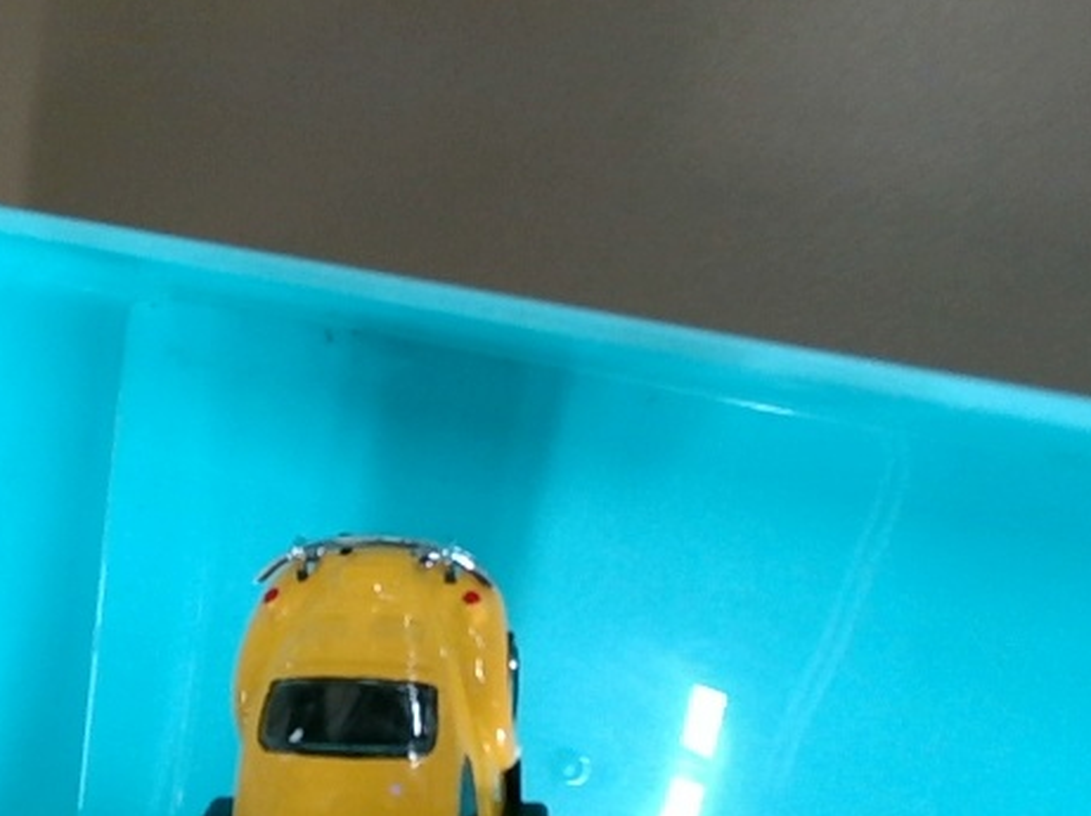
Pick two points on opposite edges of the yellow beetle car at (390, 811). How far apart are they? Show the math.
Actual size ≈ 4.0 cm
Edge pixels: (235, 810), (503, 813)
Apparent size = √((503 − 235)² + (813 − 810)²) = 268 px
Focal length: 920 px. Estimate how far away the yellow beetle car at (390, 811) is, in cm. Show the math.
Distance from the camera = focal length × actual size ÷ apparent size = 920 × 4.0 ÷ 268 = 13.7 cm
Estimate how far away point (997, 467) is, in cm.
22.4
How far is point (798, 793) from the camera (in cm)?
24.8
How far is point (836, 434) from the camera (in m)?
0.229
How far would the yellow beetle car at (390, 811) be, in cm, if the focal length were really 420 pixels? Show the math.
Distance from the camera = focal length × actual size ÷ apparent size = 420 × 4.0 ÷ 268 = 6.3 cm
